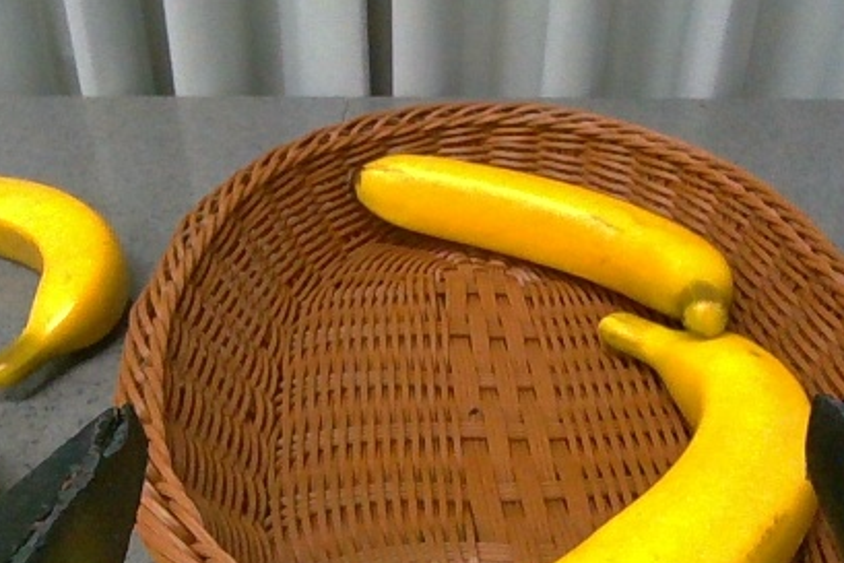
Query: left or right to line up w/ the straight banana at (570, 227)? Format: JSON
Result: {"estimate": "right"}
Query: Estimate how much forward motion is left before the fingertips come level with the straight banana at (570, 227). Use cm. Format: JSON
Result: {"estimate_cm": 24.7}
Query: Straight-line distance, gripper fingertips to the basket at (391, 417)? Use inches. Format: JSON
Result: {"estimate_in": 8.7}
